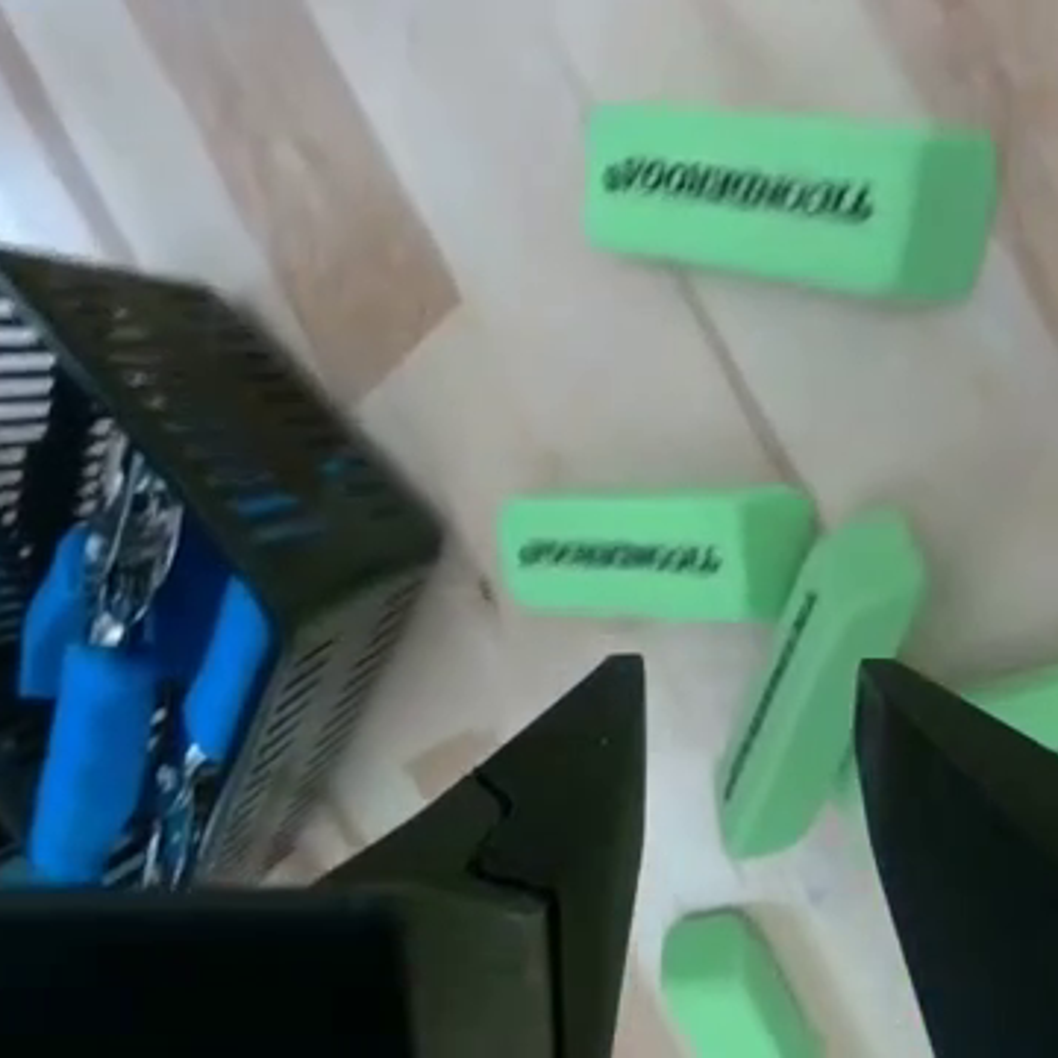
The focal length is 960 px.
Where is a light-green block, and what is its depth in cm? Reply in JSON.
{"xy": [853, 603], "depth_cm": 13.6}
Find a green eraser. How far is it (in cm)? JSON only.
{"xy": [833, 204], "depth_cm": 12.6}
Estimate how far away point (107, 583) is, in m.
0.20
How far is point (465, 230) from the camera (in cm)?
17.4
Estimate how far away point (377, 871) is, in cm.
6.1
